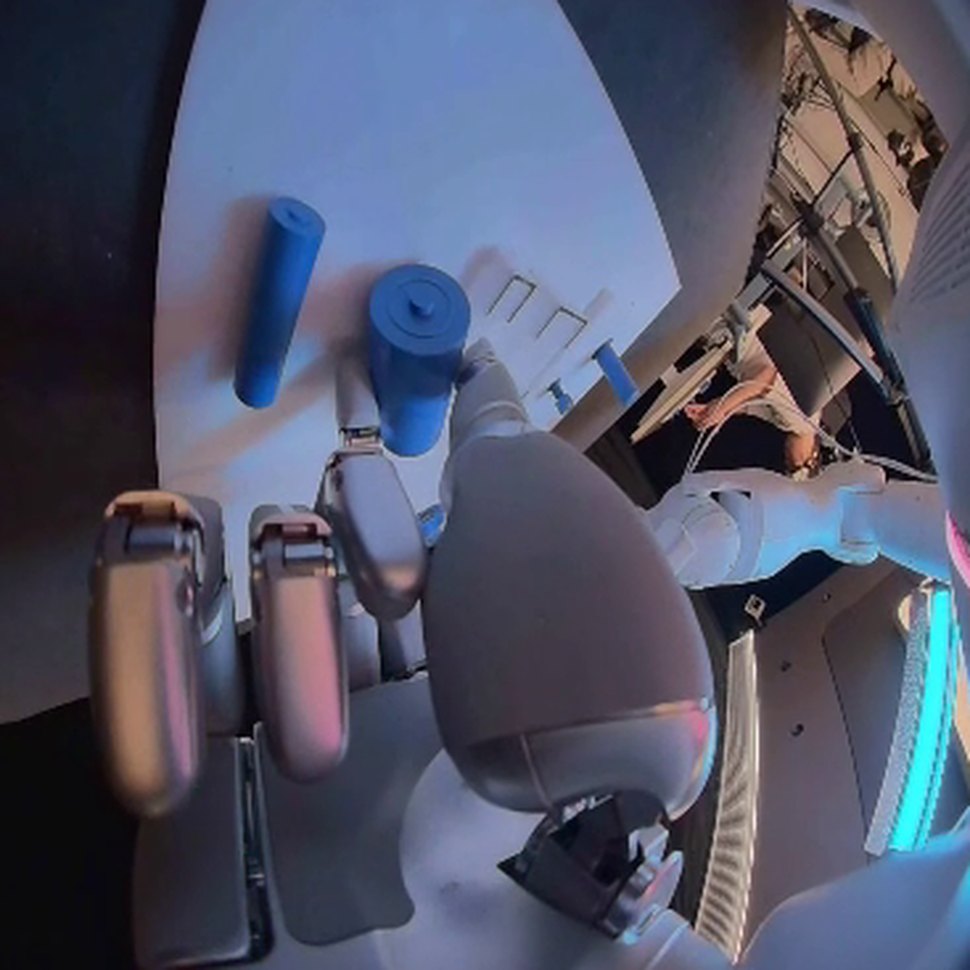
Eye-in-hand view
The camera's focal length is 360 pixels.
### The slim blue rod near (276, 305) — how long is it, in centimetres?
5.0 centimetres

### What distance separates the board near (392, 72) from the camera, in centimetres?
6.4 centimetres

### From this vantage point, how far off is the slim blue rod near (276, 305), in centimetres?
8.0 centimetres

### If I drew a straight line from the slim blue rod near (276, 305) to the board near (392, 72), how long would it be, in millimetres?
54 millimetres

